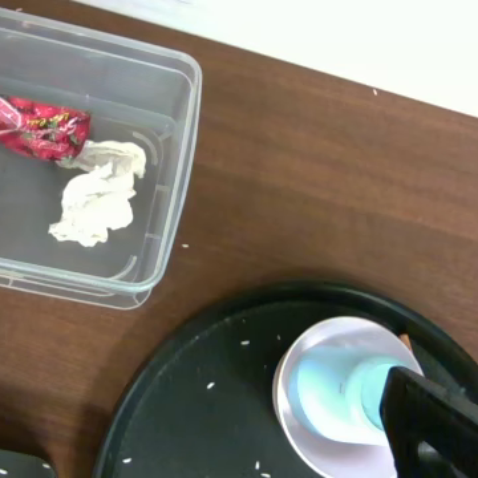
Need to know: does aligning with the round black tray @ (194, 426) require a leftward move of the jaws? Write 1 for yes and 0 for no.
0
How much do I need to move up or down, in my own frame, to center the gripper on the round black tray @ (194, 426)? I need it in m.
down 0.216
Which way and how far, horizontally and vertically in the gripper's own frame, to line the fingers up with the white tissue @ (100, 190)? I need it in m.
left 0.065, down 0.051
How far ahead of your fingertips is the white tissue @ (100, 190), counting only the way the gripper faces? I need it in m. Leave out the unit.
0.274
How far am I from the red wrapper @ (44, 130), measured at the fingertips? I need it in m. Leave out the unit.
0.335
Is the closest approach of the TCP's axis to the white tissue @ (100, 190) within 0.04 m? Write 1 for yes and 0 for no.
0
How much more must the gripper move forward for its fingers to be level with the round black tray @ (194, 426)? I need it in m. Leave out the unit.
0.174
